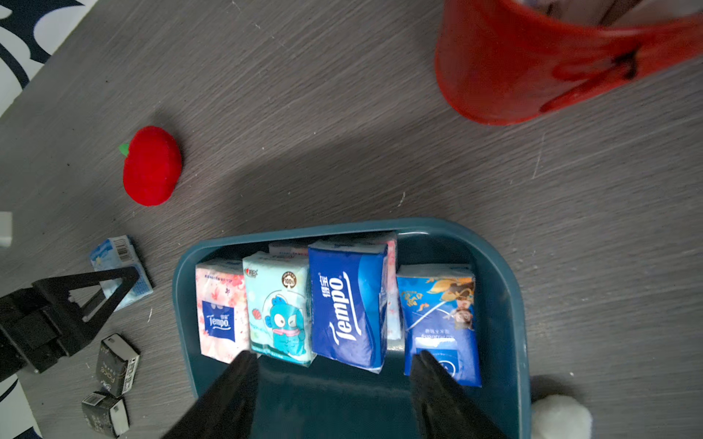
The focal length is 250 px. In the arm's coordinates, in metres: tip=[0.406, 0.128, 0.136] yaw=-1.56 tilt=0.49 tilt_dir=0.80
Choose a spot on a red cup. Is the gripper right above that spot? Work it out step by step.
Red cup: at (533, 68)
Spot straight below the gripper: (379, 294)
Error right in the image: about 0.063 m
Error up in the image: about 0.103 m
Image right, in the arm's axes = (cos(yaw), sin(yaw)) = (cos(-1.56), sin(-1.56)) = (0.011, -1.000)
Image up, in the arm's axes = (-sin(yaw), cos(yaw)) = (1.000, 0.011)
Move = error right * image right + error up * image up = 0.063 * (0.011, -1.000) + 0.103 * (1.000, 0.011) = (0.104, -0.062) m
Goal = tip + move = (0.406, 0.128) + (0.104, -0.062) = (0.510, 0.066) m
Distance to move = sqrt(0.104^2 + (-0.062)^2) = 0.121 m
Lined up (within 0.02 m)? 0.121 >= 0.02, so no
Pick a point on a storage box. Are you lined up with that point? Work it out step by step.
Storage box: at (506, 304)
Spot straight below the gripper: (379, 294)
Error right in the image: about 0.067 m
Error up in the image: about 0.006 m, after correcting for the viewing angle (in raw pixels, the point is below the landing spot)
Image right, in the arm's axes = (cos(yaw), sin(yaw)) = (cos(-1.56), sin(-1.56)) = (0.011, -1.000)
Image up, in the arm's axes = (-sin(yaw), cos(yaw)) = (1.000, 0.011)
Move = error right * image right + error up * image up = 0.067 * (0.011, -1.000) + 0.006 * (1.000, 0.011) = (0.007, -0.067) m
Goal = tip + move = (0.406, 0.128) + (0.007, -0.067) = (0.413, 0.061) m
Distance to move = sqrt(0.007^2 + (-0.067)^2) = 0.067 m
Lined up (within 0.02 m)? 0.067 >= 0.02, so no
